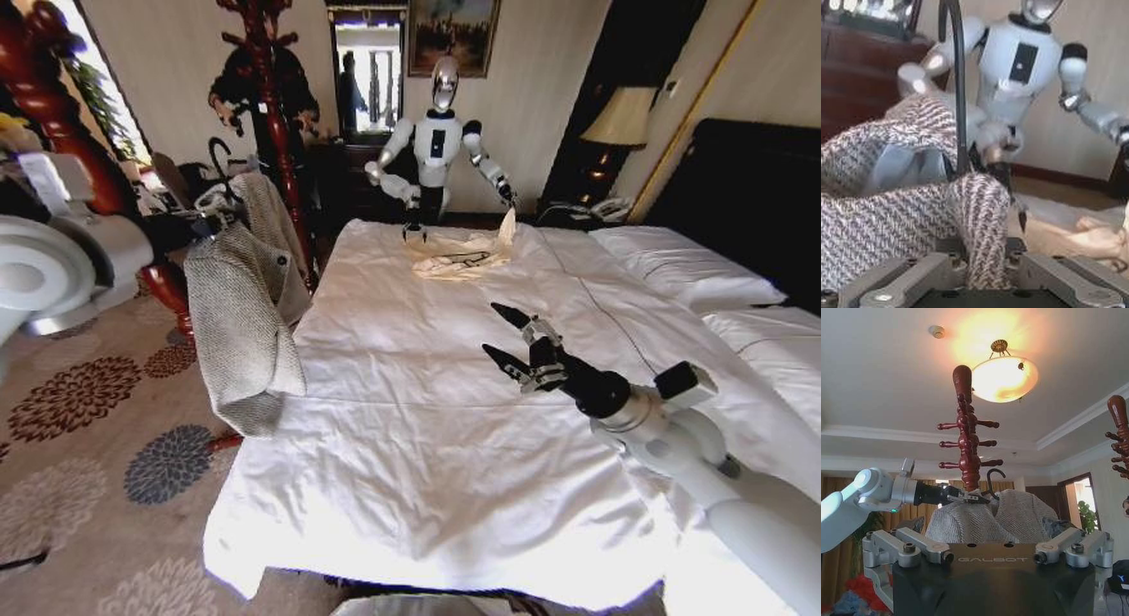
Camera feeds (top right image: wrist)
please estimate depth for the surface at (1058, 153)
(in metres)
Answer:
about 3.97 metres
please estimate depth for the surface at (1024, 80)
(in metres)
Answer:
about 1.79 metres
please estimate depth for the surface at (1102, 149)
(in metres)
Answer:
about 4.02 metres
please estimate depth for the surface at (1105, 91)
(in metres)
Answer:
about 3.86 metres
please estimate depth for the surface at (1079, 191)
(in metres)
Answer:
about 3.98 metres
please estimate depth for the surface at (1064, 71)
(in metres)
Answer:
about 1.84 metres
